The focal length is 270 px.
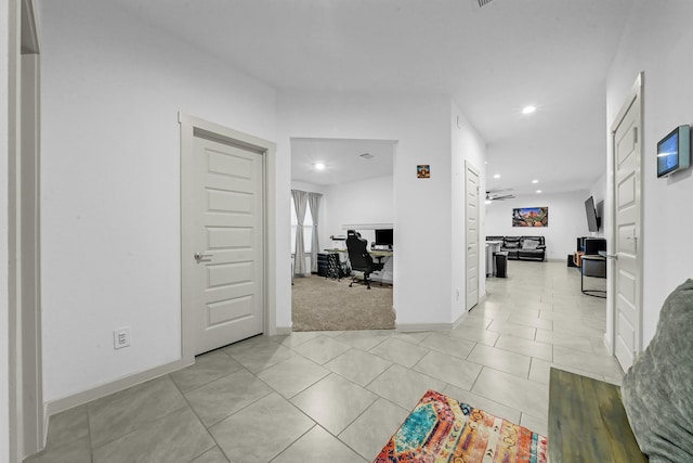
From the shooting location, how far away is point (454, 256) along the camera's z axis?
3.08m

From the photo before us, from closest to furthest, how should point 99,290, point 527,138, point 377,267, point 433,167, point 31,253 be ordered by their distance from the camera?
point 31,253, point 99,290, point 433,167, point 527,138, point 377,267

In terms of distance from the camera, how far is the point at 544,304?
161 inches

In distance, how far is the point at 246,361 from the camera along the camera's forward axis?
2275mm

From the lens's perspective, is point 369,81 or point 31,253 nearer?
point 31,253

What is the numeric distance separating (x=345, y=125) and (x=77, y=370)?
2907 mm

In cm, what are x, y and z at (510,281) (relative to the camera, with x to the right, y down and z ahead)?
(357, 108, 589)

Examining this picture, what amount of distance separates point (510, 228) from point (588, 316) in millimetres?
8408

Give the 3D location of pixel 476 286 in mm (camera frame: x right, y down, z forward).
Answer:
(1921, 813, 3984)

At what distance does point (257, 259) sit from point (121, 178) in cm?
128

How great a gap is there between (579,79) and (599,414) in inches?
123

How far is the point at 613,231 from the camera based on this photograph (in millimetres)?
2342

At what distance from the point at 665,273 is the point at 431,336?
1.83 meters

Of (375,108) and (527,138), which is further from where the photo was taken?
(527,138)

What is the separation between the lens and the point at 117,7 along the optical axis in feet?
6.09

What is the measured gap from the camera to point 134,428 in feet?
4.97

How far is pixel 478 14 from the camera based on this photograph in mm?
1915

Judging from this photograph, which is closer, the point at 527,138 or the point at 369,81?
the point at 369,81

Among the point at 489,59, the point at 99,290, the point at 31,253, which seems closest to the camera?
the point at 31,253

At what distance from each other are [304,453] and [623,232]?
8.89ft

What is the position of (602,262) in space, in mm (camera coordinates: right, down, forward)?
(4236, 519, 4477)

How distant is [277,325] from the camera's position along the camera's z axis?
2848 mm

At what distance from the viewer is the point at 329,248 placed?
291 inches
